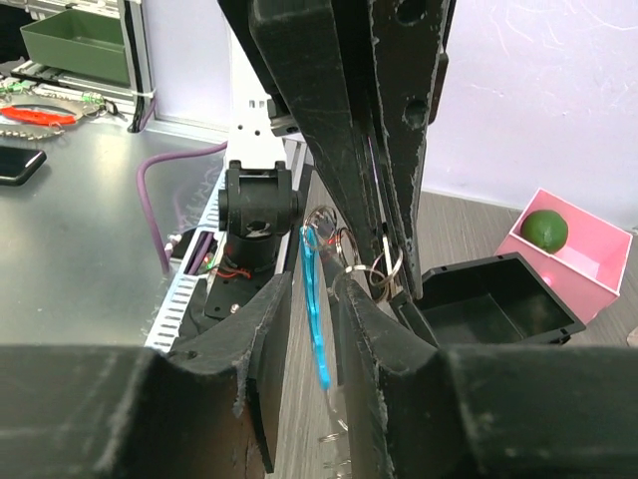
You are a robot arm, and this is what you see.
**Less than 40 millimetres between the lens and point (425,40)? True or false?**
false

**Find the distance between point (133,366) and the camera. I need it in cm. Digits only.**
3.4

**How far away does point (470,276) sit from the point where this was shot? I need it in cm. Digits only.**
48.4

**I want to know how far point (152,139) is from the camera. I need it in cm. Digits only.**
66.2

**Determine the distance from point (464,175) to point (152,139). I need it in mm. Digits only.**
573

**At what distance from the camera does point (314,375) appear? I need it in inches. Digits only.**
16.5

